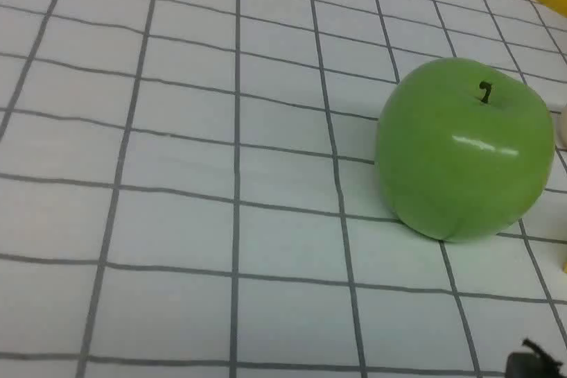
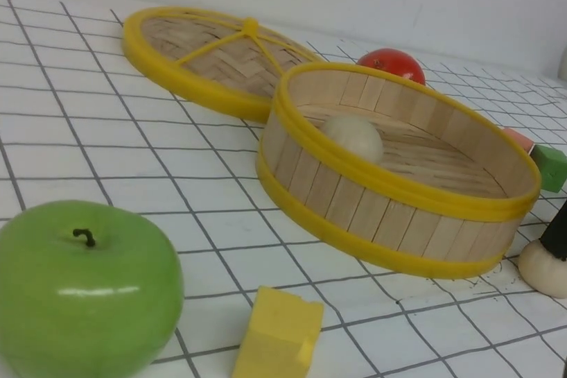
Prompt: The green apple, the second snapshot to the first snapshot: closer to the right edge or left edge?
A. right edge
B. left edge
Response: A. right edge

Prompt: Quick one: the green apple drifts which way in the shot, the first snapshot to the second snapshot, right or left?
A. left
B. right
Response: A. left

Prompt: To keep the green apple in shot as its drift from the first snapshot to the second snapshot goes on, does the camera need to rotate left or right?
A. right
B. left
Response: B. left

